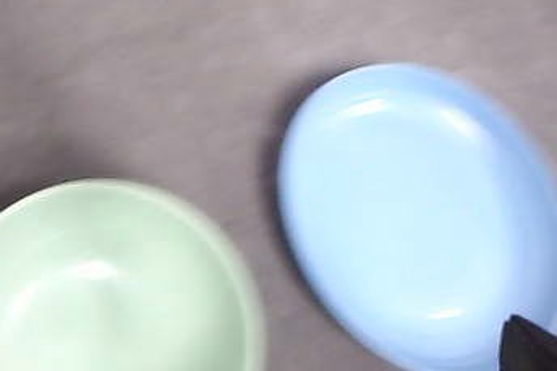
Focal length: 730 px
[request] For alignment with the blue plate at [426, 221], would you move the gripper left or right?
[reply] Confirmed: right.
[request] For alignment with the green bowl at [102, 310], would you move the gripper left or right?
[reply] Confirmed: left.
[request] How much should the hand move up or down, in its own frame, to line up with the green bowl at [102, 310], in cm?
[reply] It's 12.9 cm down.
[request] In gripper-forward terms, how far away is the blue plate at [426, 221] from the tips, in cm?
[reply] Looks like 31.3 cm.
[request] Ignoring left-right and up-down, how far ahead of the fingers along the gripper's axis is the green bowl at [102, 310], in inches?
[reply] 8.6 in or so.
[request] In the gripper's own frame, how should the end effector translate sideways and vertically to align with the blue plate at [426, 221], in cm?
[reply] Move 12.0 cm right and 12.3 cm down.
